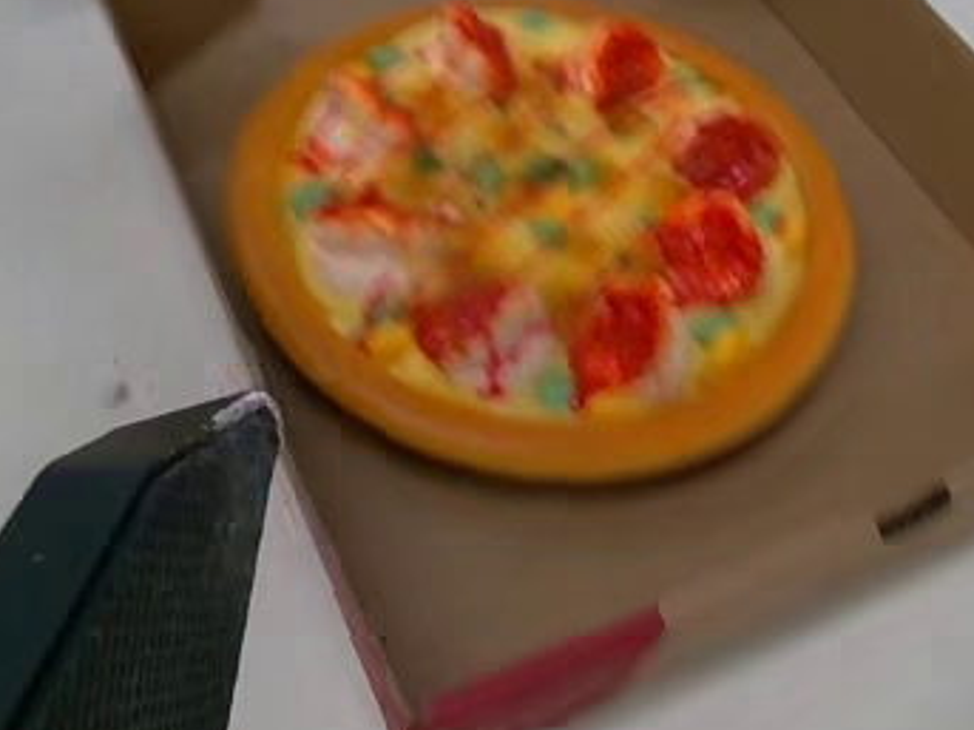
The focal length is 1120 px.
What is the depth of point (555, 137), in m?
0.310
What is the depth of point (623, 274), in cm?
28.4
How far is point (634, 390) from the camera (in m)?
0.265
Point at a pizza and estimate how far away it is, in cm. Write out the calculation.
Location: (532, 217)
Opposite edges: (237, 240), (847, 240)
Apparent span = 847 - 237 = 610 px
Physical span ≈ 16.0 cm
Distance from the camera = focal length · physical span / apparent span = 1120 · 16.0 / 610 = 29.4 cm
